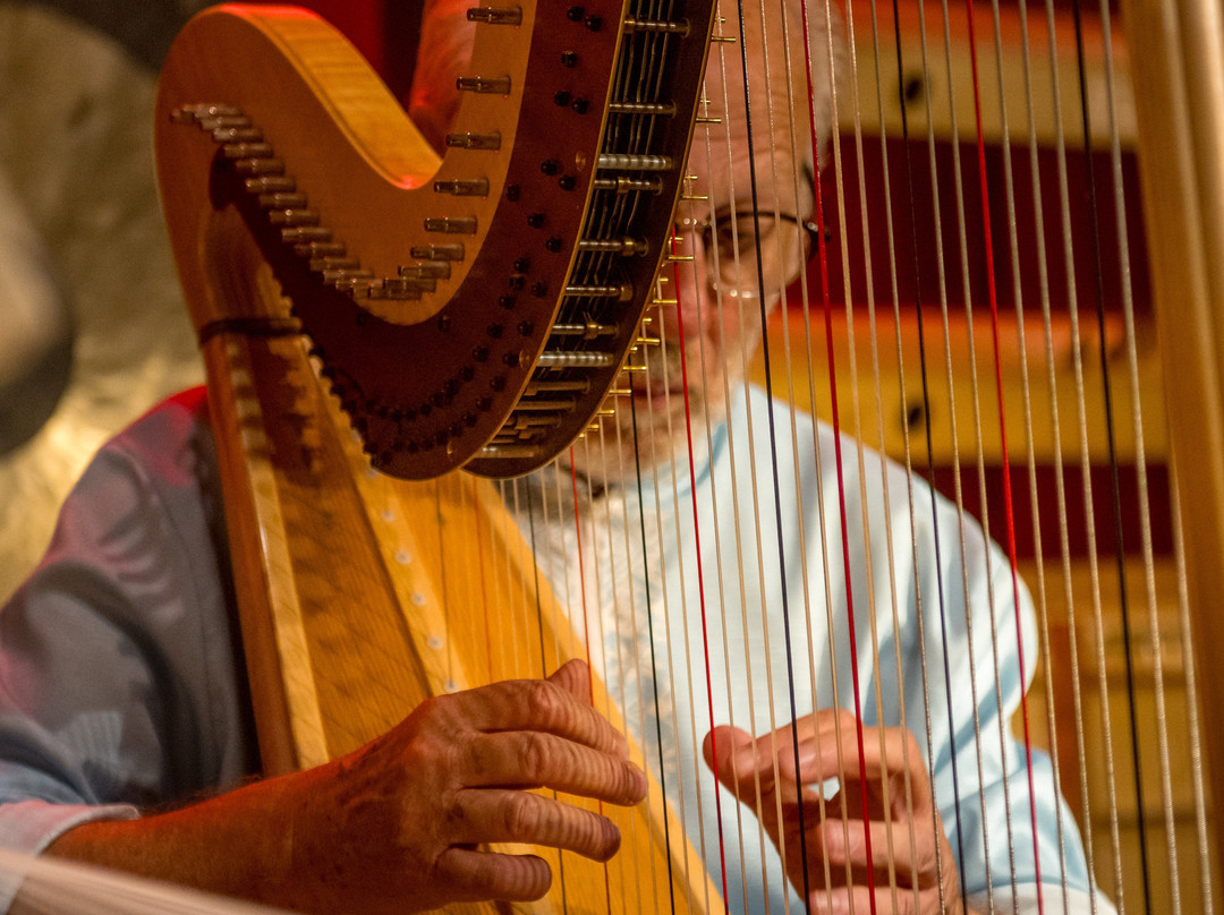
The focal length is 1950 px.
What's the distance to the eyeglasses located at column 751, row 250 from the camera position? 42.9 in.
